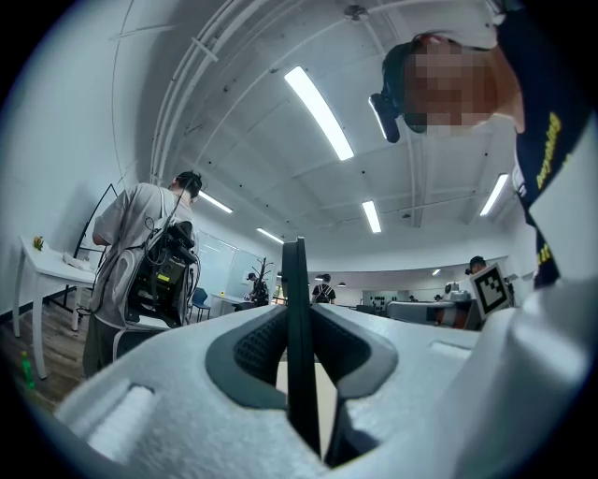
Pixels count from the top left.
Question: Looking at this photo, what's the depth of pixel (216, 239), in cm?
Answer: 409.9 cm.

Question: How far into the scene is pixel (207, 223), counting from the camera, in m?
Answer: 3.933 m.

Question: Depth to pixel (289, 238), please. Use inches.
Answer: 236.8 in.

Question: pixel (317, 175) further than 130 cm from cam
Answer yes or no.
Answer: Yes.

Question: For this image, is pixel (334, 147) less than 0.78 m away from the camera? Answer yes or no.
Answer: No.

